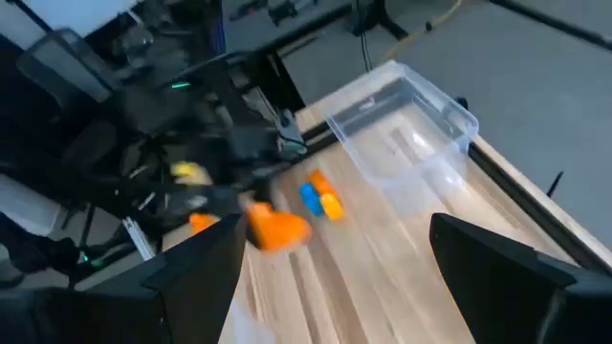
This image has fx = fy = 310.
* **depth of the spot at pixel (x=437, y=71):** 2.03 m
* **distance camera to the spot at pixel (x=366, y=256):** 0.56 m
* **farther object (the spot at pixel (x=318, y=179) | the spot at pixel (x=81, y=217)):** the spot at pixel (x=81, y=217)
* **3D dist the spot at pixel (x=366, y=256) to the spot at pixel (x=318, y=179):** 0.19 m
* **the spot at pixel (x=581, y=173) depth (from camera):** 1.32 m
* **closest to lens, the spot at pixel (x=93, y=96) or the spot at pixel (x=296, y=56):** the spot at pixel (x=93, y=96)
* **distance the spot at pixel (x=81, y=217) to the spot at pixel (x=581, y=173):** 3.45 m
